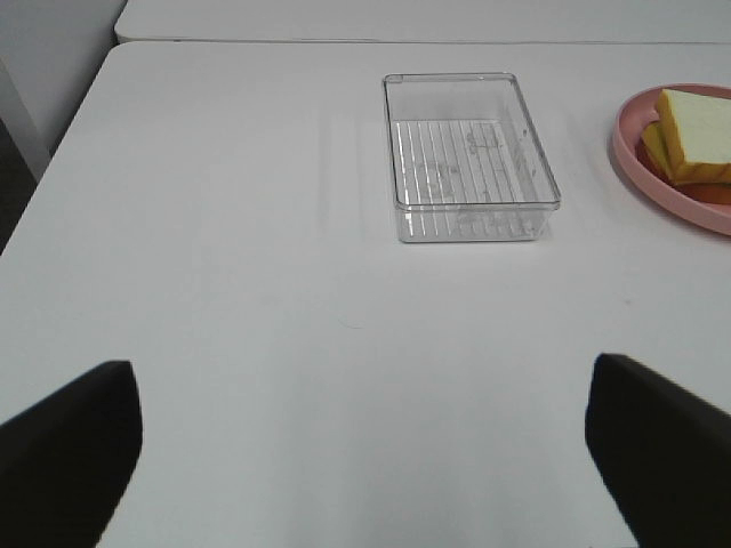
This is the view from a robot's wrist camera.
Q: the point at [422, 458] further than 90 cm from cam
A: No
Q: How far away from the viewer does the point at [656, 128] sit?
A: Looks like 54.9 cm.
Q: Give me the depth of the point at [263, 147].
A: Estimated at 55.8 cm.
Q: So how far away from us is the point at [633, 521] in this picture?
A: It's about 10.6 cm away.
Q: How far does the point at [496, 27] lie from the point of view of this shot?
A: I'd say 72.4 cm.
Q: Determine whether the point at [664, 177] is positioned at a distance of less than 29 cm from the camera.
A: No
